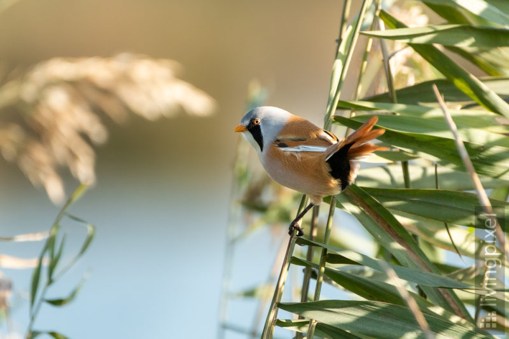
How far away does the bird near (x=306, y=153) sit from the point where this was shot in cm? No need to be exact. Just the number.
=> 58
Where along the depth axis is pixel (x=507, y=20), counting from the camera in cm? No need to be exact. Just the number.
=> 57
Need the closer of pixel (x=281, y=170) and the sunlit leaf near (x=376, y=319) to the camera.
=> sunlit leaf near (x=376, y=319)
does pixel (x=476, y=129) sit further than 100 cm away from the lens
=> no
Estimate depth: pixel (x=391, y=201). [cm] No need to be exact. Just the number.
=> 56
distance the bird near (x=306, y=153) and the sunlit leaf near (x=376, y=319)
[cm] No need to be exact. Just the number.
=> 15
